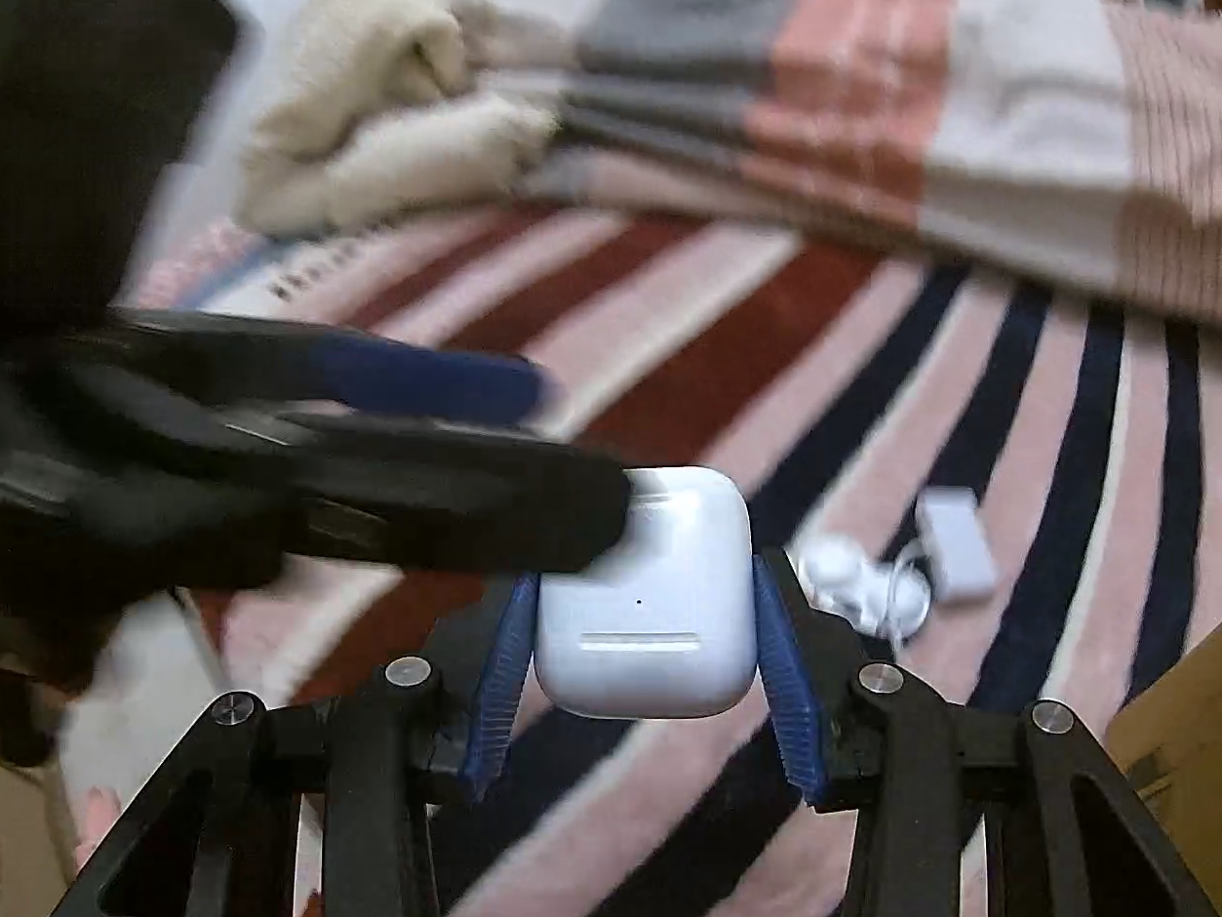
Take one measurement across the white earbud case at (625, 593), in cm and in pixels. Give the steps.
Physical size ≈ 3.8 cm
Edge pixels: (539, 593), (752, 593)
Size in pixels = 752 − 539 = 213 px
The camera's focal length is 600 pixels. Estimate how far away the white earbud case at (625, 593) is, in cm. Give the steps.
Depth = focal length × physical size / size in pixels = 600 × 3.8 / 213 = 10.7 cm
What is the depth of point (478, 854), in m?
0.17
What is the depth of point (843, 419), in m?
0.32
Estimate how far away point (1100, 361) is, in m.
0.33
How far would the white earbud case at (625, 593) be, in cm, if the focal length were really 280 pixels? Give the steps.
Depth = focal length × physical size / size in pixels = 280 × 3.8 / 213 = 5.0 cm
